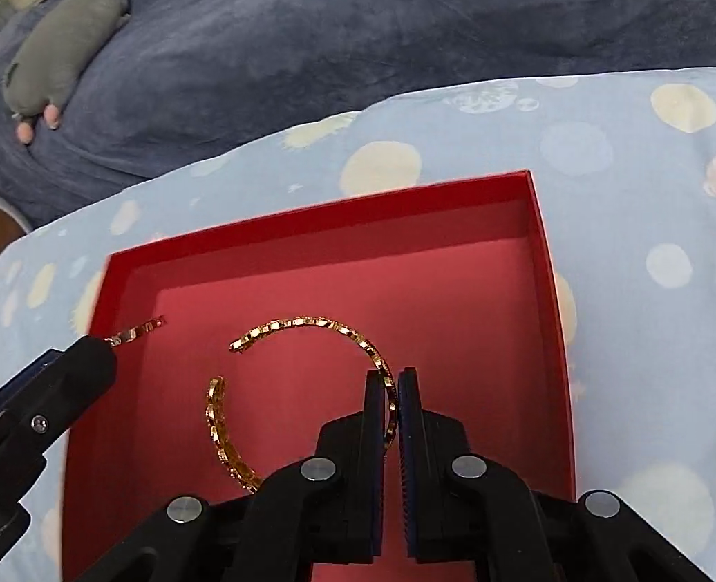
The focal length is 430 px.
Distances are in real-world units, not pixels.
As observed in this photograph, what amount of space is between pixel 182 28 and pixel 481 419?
0.825 metres

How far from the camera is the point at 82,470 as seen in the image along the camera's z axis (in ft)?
0.616

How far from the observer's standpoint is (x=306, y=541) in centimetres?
6.4

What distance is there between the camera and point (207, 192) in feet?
0.992

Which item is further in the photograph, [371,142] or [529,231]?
[371,142]

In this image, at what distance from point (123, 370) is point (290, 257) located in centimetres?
12.8

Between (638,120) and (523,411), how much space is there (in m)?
0.180

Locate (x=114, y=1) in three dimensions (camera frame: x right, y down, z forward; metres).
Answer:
(-0.664, -0.750, 0.804)

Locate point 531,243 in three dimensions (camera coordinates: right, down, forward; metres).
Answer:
(0.077, -0.021, 0.180)

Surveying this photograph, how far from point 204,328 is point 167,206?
13.3 cm

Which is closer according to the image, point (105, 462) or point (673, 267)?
point (673, 267)

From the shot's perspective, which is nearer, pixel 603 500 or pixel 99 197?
pixel 603 500

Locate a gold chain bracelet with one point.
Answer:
[321,322]

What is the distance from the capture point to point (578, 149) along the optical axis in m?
0.204

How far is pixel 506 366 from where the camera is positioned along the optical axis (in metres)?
0.171

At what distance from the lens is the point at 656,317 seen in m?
0.154

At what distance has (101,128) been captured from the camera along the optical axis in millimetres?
732

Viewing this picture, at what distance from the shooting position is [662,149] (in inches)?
7.22
